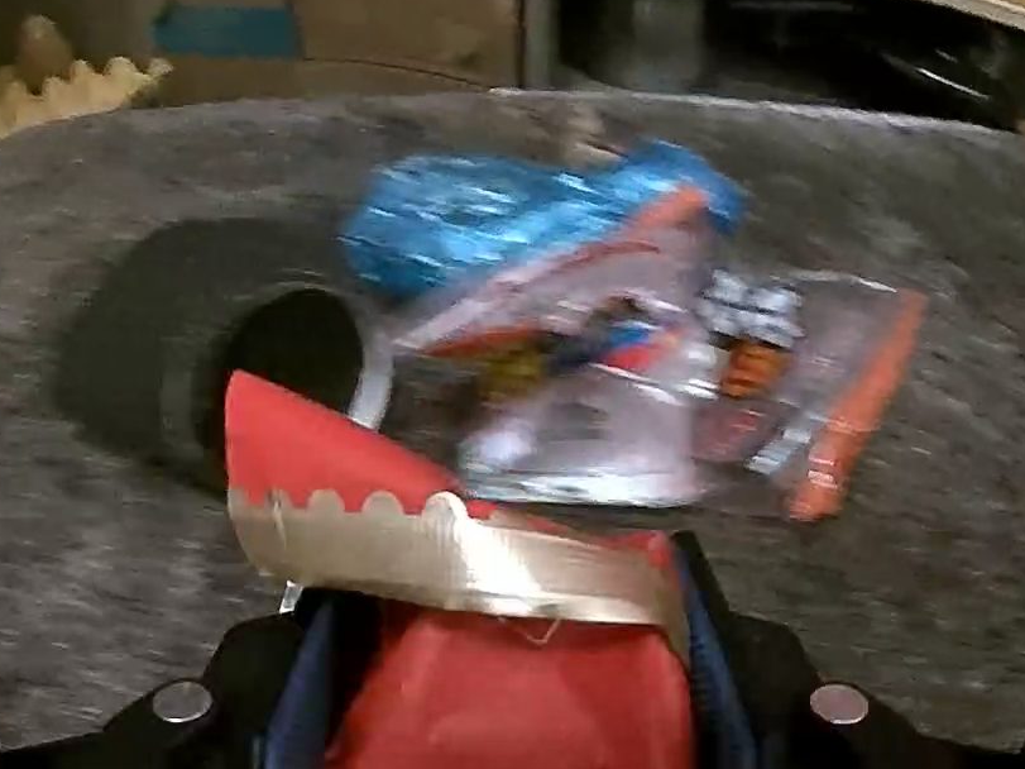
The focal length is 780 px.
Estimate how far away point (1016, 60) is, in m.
0.747
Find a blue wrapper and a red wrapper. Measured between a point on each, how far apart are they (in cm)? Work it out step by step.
Blue wrapper: pixel (440, 218), depth ≈ 24.5 cm
Red wrapper: pixel (531, 754), depth ≈ 8.2 cm
Gap across the image ≈ 9.4 cm
Depth gap = 24.5 - 8.2 = 16.3 cm
Straight-line distance = sqrt(gap across the image^2 + depth gap^2) = sqrt(9.4^2 + 16.3^2) = 18.8 cm
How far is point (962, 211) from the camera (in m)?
0.327
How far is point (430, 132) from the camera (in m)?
0.334
